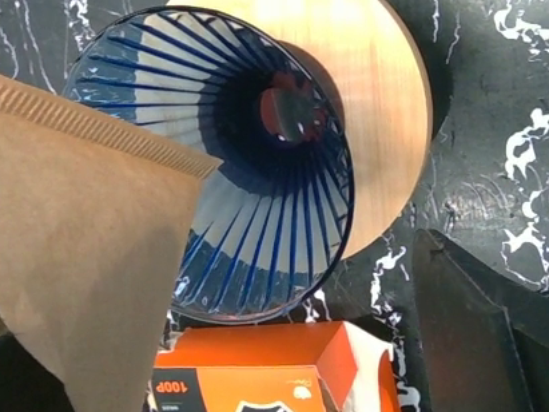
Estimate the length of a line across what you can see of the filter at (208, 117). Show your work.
Real size ≈ 9.1 cm
Edge pixels: (153, 8), (300, 299)
Apparent size = √((300 − 153)² + (299 − 8)²) = 326 px
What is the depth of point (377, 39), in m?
0.197
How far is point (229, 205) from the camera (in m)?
0.223
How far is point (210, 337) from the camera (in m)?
0.417
